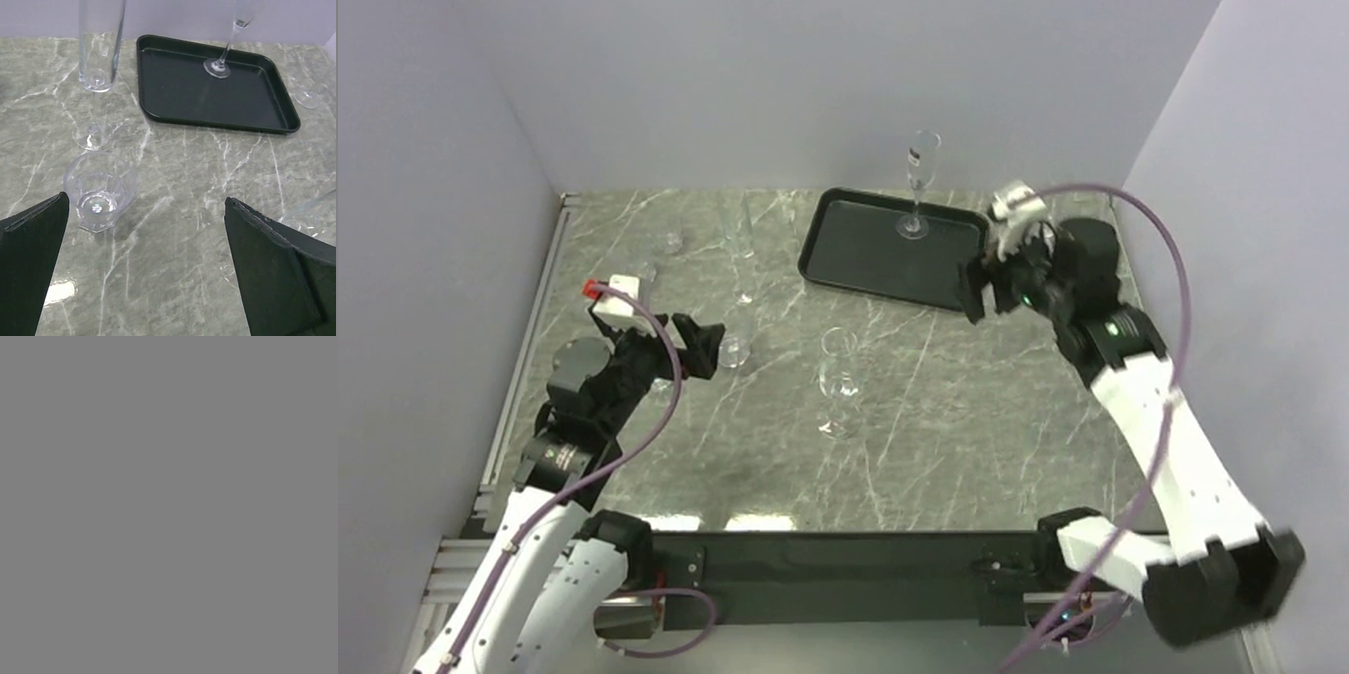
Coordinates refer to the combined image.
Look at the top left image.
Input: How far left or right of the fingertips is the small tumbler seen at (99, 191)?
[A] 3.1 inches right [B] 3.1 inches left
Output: B
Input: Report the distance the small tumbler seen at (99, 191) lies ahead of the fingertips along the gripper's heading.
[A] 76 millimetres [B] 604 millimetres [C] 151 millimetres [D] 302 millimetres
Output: C
